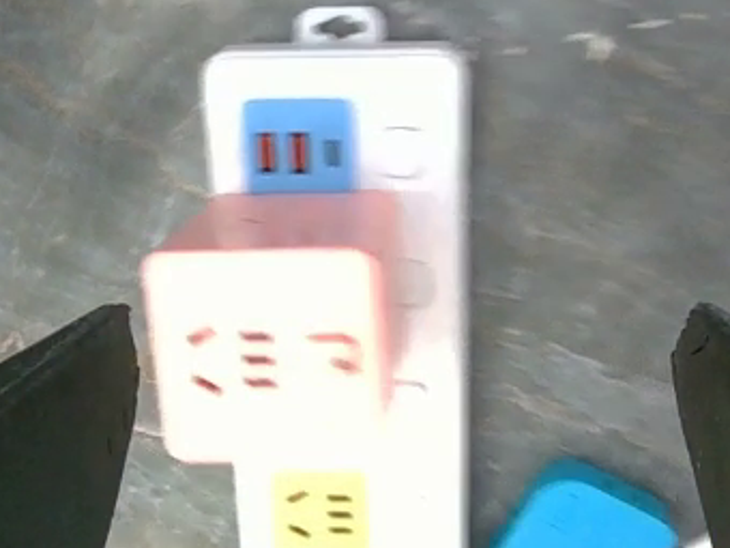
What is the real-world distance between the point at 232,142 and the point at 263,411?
8.6 cm

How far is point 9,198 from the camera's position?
1.088 ft

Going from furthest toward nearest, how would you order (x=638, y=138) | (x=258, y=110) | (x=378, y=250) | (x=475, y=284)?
1. (x=475, y=284)
2. (x=638, y=138)
3. (x=258, y=110)
4. (x=378, y=250)

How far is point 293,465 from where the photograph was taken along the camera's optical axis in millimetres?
319

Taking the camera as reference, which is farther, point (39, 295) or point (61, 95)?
point (39, 295)

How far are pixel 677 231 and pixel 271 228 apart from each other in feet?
0.47

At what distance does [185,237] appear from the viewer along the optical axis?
0.814 feet

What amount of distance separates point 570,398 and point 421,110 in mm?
124

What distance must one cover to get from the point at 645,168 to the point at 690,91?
0.095 feet

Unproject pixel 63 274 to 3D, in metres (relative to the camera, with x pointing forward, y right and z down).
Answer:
(0.338, -0.107, -0.001)

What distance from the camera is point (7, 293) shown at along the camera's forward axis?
1.127 ft

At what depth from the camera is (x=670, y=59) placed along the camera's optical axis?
29.0 centimetres

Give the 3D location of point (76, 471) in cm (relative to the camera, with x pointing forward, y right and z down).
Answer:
(12.3, -3.7, 2.5)

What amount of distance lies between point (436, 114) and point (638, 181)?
0.08 m

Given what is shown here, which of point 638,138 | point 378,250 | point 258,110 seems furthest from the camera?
point 638,138

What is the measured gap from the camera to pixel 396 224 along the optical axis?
0.28 m

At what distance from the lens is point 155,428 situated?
0.36m

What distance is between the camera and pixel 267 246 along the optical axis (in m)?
0.24

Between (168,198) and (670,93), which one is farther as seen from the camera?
(168,198)

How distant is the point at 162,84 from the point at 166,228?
0.05m

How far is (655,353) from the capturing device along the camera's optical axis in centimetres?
32.4

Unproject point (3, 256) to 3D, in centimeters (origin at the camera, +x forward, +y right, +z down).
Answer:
(33.9, -12.9, -0.7)

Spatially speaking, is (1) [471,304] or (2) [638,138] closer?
(2) [638,138]
